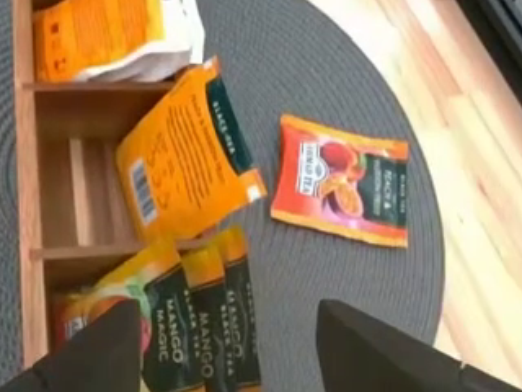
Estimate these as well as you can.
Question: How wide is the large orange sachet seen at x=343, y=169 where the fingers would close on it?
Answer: 7.4 centimeters

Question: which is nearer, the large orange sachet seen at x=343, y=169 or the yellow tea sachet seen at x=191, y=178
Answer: the yellow tea sachet

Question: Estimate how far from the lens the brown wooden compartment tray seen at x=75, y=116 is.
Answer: 24.7 centimeters

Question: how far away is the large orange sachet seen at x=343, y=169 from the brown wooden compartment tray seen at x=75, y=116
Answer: 14.7 centimeters

